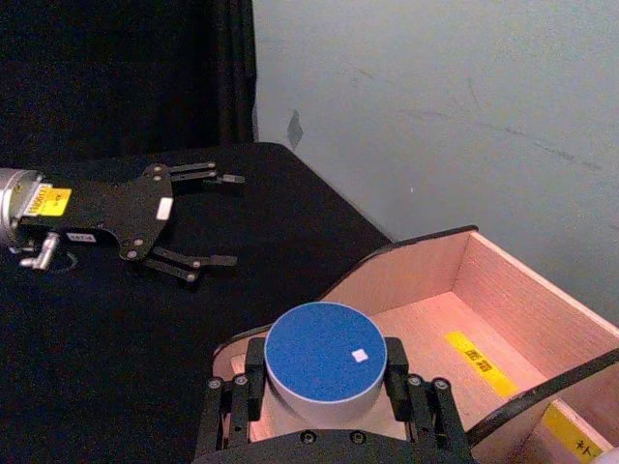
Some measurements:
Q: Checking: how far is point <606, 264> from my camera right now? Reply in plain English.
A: I'd estimate 0.271 m.
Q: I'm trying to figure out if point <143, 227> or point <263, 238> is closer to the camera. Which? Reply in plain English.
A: That's point <143, 227>.
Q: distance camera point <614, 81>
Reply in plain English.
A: 0.244 m or so.
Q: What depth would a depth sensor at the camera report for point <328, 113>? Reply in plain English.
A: Looks like 0.597 m.
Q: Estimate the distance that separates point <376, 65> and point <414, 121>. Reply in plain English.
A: 0.094 m or so.
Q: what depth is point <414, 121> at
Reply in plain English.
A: Depth: 0.423 m.
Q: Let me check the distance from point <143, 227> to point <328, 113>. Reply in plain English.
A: Roughly 0.408 m in a straight line.
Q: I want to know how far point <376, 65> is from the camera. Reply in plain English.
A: 0.460 m, roughly.
